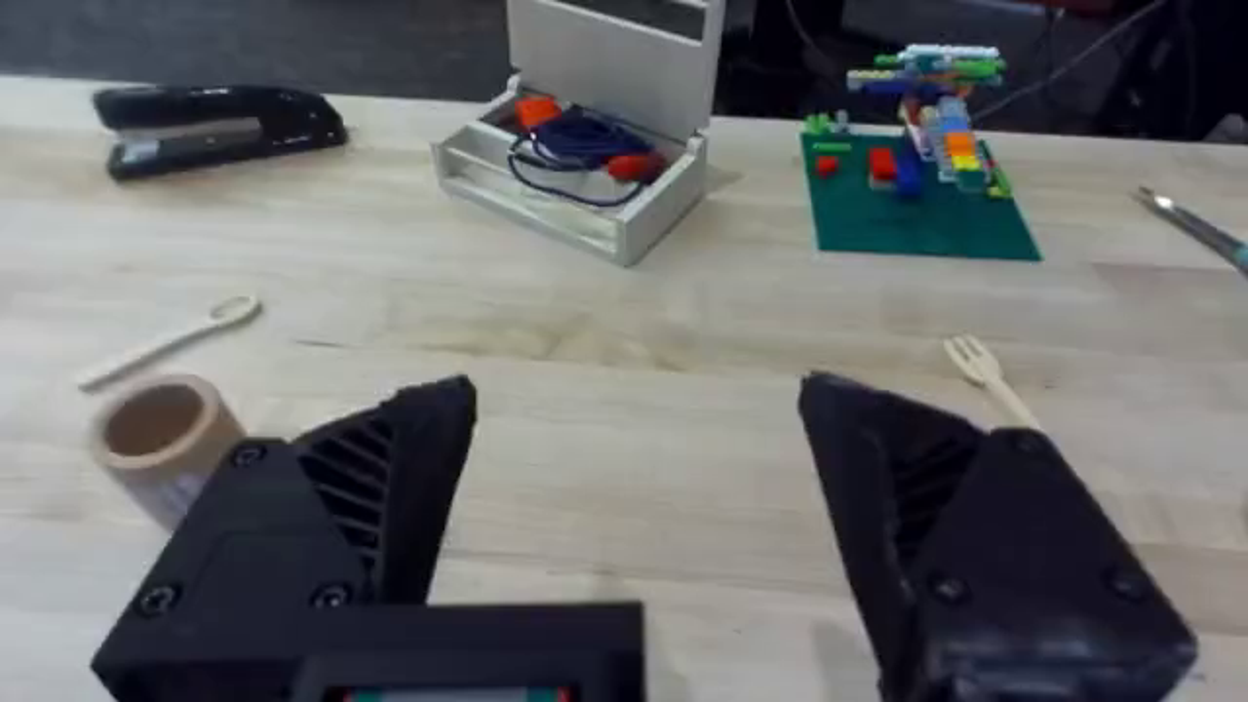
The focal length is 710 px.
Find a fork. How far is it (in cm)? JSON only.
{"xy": [983, 375], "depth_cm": 44.0}
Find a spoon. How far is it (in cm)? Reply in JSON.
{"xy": [166, 342], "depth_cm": 45.2}
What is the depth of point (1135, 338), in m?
0.469
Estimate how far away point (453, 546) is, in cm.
36.3
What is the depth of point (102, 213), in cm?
54.7
